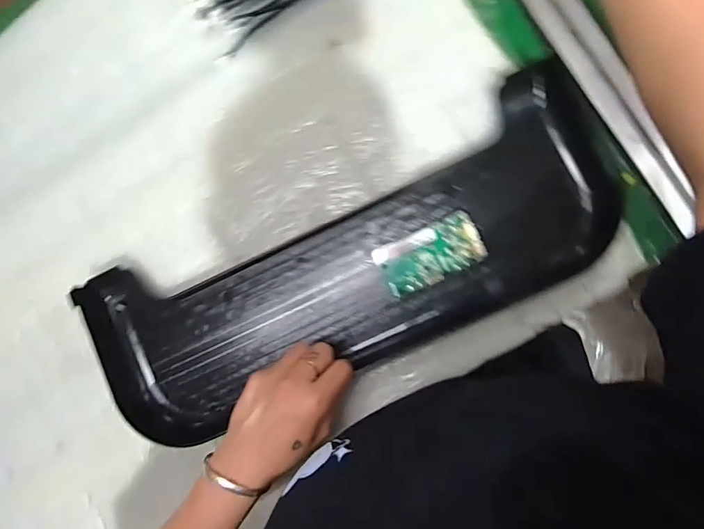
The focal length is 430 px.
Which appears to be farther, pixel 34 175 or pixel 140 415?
pixel 34 175

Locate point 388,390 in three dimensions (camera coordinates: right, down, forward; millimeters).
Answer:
(35, 121, 410)

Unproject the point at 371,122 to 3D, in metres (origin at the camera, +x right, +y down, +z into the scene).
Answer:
(0.019, -0.140, 0.423)

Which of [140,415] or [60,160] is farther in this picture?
[60,160]

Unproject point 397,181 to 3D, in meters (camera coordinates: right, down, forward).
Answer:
(0.044, -0.081, 0.417)

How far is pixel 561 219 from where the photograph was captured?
386 millimetres

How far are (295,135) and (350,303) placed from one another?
0.179 metres

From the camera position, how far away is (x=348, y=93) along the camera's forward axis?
16.91 inches

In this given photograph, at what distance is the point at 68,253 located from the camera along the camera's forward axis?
1.478 feet

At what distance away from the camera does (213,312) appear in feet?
1.422

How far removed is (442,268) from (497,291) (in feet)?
0.181

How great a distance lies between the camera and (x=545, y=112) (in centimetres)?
39.5

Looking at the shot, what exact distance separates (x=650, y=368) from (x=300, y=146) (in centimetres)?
36.0

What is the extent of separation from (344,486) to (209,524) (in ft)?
0.403

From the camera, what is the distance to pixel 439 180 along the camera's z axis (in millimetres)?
408

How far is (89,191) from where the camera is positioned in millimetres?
456

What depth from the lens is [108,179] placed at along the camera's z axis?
455 mm

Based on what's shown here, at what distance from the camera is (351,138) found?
0.427 m

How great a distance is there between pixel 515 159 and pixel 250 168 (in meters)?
0.257

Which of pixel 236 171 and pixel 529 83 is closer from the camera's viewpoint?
pixel 529 83

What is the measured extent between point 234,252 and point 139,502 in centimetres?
27.5
